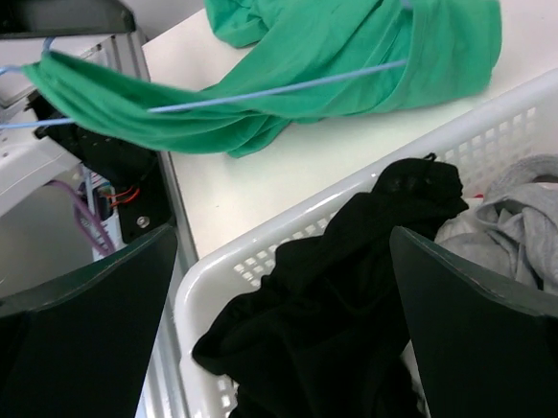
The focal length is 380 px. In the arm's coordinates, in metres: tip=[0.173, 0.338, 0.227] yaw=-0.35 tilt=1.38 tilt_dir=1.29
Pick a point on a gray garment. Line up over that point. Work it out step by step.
Gray garment: pixel (536, 227)
Spot straight below the gripper: (332, 292)
Offset right in the picture ≈ 0.114 m
Offset up in the picture ≈ 0.023 m
Picture right, in the arm's axes = (cos(yaw), sin(yaw)) = (cos(-0.35), sin(-0.35)) = (0.939, -0.343)
Picture up, in the arm's axes = (-sin(yaw), cos(yaw)) = (0.343, 0.939)
Move = offset right × picture right + offset up × picture up = 0.114 × (0.939, -0.343) + 0.023 × (0.343, 0.939) = (0.115, -0.018) m
Target = tip + move = (0.173, 0.338) + (0.115, -0.018) = (0.288, 0.320) m
Length of the move = √(0.115² + (-0.018)²) = 0.116 m
Already lined up (within 0.02 m)? 0.116 ≥ 0.02, so no
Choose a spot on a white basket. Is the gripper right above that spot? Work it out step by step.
White basket: pixel (543, 117)
Spot straight below the gripper: (332, 292)
Offset right in the picture ≈ 0.153 m
Offset up in the picture ≈ 0.118 m
Picture right, in the arm's axes = (cos(yaw), sin(yaw)) = (cos(-0.35), sin(-0.35)) = (0.939, -0.343)
Picture up, in the arm's axes = (-sin(yaw), cos(yaw)) = (0.343, 0.939)
Move = offset right × picture right + offset up × picture up = 0.153 × (0.939, -0.343) + 0.118 × (0.343, 0.939) = (0.184, 0.058) m
Target = tip + move = (0.173, 0.338) + (0.184, 0.058) = (0.357, 0.396) m
Length of the move = √(0.184² + 0.058²) = 0.193 m
Lined up (within 0.02 m)? 0.193 ≥ 0.02, so no
